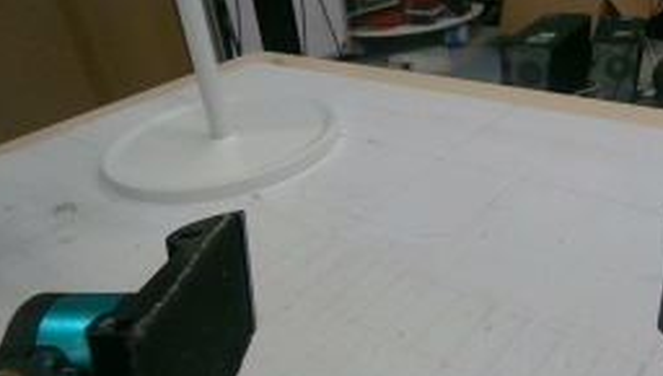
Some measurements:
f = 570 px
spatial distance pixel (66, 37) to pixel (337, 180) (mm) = 1686
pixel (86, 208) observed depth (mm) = 463
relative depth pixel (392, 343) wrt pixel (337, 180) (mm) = -166
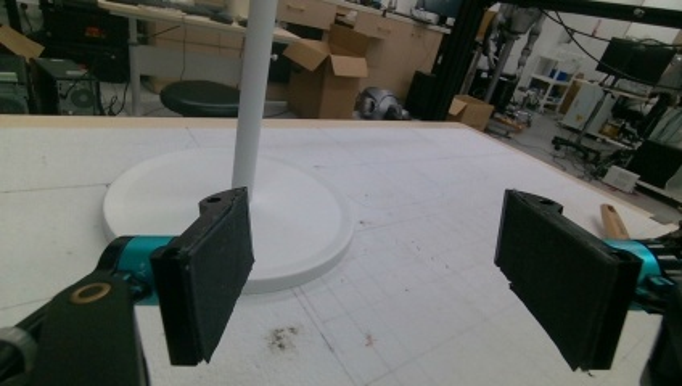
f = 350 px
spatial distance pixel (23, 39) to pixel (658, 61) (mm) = 4777
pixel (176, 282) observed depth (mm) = 64
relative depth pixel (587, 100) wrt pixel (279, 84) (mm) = 972
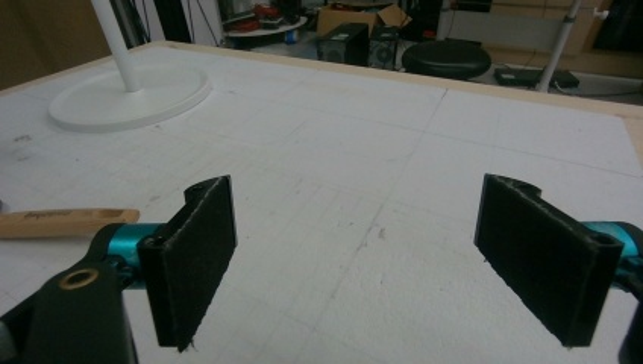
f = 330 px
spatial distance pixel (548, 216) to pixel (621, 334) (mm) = 178
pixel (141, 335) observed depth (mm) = 191
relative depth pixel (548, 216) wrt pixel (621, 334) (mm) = -110
